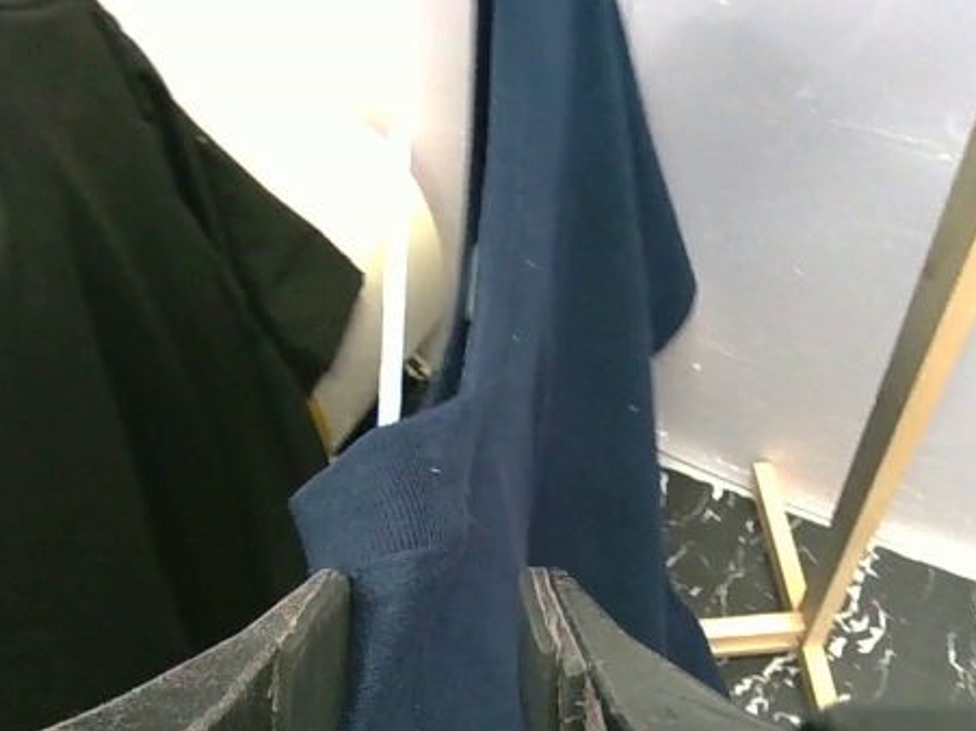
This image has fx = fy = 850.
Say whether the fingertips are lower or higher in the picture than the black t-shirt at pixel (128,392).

lower

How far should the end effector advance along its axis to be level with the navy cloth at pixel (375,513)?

1.1 centimeters

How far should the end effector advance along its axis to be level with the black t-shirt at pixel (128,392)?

16.2 centimeters

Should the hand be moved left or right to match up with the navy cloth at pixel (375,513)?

left

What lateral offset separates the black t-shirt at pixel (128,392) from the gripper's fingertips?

left: 12.8 centimeters

